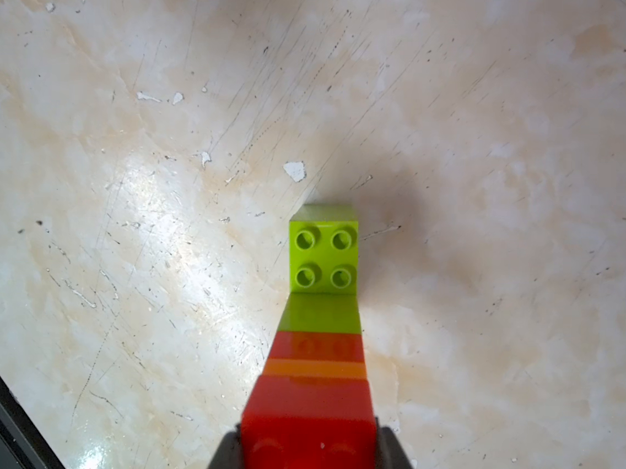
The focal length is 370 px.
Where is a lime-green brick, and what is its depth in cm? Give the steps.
Position in the image: (325, 240)
Endpoints: (289, 248), (358, 250)
Span in pixels = sqrt((358 - 289)^2 + (250 - 248)^2) = 69 px
Actual span: about 3.1 cm
Depth = focal length * actual span / span in pixels = 370 * 3.1 / 69 = 16.6 cm
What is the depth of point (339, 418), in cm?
8.7
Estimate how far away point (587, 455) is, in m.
0.235
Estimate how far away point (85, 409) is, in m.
0.268
